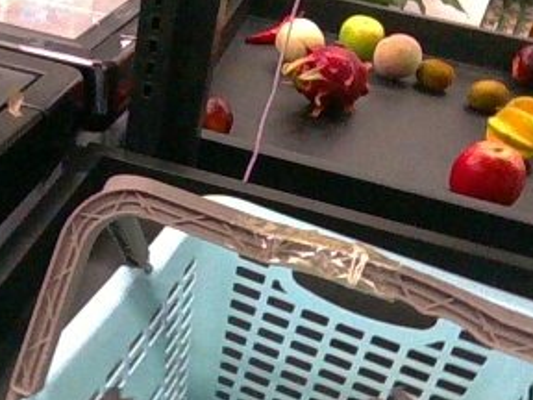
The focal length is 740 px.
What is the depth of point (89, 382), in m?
0.421
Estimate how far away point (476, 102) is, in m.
1.309
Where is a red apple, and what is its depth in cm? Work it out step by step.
Location: (487, 171)
Opposite edges: (456, 162), (524, 179)
Size in pixels = sqrt((524 - 456)**2 + (179 - 162)**2) = 70 px
Physical size ~ 9.1 cm
Depth = focal length * physical size / size in pixels = 740 * 9.1 / 70 = 96.2 cm
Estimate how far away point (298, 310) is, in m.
0.553
